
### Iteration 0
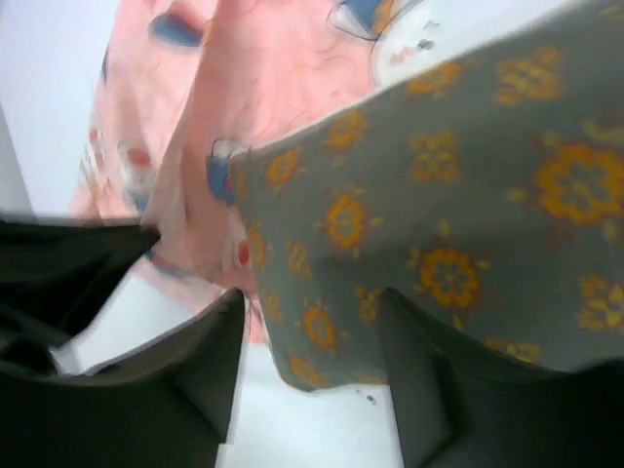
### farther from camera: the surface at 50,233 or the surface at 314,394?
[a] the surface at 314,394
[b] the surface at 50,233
a

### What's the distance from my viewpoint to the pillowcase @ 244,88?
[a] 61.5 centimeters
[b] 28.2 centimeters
b


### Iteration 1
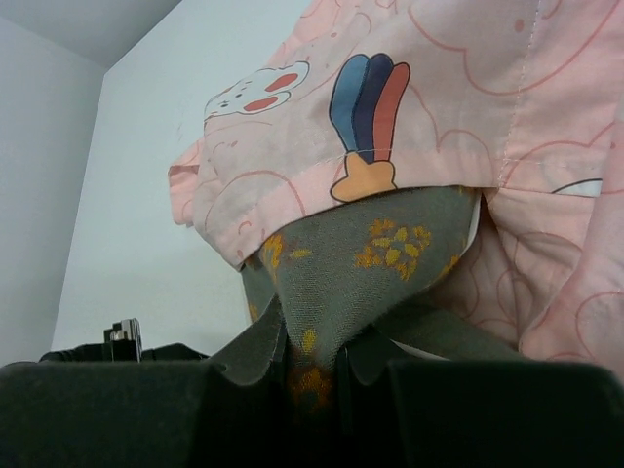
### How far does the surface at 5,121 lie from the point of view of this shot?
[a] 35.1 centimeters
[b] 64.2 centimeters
b

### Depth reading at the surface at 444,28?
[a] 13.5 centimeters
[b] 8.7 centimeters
a


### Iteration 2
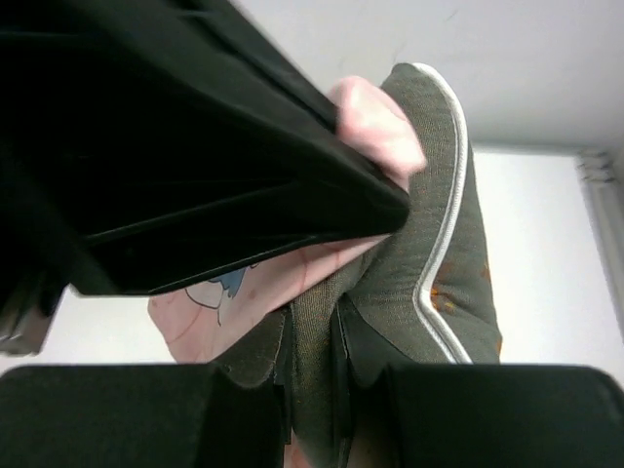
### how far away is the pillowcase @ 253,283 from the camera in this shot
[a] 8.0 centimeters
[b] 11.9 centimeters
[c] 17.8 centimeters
b

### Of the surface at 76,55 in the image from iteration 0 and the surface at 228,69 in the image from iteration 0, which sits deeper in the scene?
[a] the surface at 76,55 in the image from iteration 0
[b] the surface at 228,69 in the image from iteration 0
a

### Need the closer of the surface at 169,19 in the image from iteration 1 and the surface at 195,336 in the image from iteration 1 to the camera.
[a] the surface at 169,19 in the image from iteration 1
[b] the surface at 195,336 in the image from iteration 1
b

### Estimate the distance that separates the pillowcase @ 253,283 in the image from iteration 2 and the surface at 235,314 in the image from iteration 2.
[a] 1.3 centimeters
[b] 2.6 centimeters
a

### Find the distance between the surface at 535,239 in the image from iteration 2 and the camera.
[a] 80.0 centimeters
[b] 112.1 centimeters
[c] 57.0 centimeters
c

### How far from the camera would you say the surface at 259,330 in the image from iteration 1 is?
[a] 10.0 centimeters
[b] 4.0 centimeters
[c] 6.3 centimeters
a

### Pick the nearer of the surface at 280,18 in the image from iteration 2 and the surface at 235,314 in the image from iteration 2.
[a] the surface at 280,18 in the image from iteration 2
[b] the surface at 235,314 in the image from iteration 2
b

